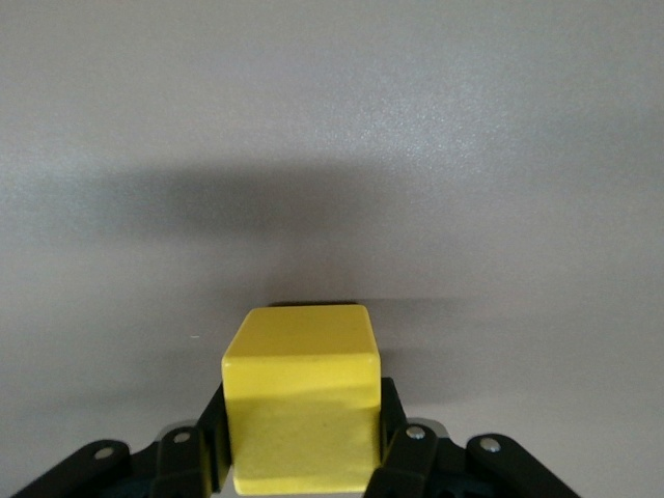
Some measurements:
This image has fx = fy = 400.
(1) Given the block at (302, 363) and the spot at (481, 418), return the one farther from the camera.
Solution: spot at (481, 418)
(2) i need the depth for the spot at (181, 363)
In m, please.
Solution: 0.174
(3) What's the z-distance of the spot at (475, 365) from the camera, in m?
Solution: 0.175
